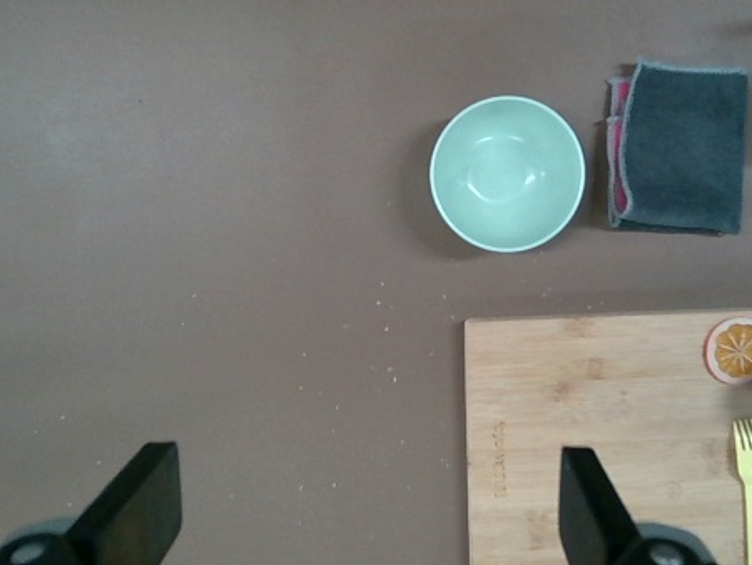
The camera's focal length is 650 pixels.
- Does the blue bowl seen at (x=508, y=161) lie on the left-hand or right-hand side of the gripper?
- Right
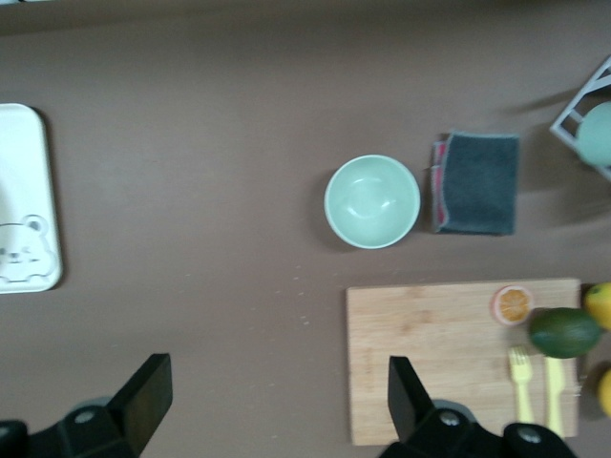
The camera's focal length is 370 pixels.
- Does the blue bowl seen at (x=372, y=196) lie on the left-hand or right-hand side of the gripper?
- Right
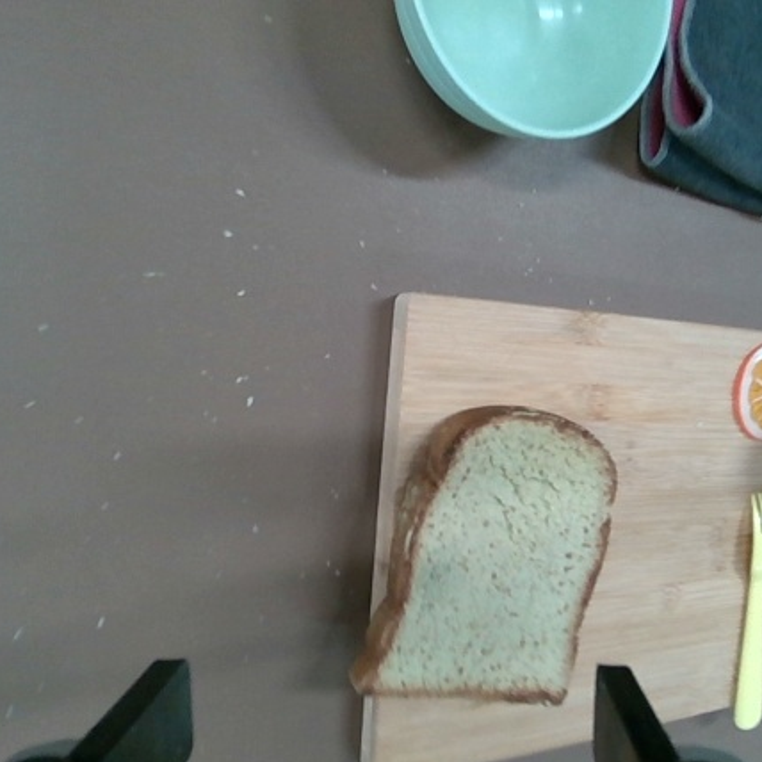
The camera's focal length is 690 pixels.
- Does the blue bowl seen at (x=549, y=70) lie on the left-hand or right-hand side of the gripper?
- Right
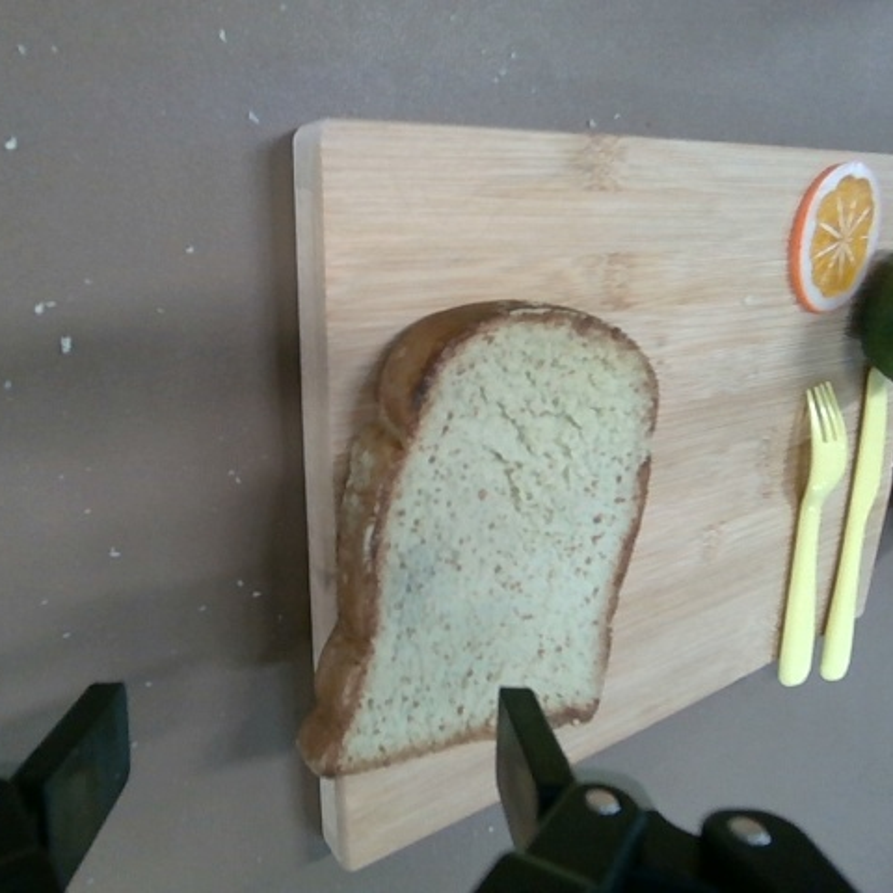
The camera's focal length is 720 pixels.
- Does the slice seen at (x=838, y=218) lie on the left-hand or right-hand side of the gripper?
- Right
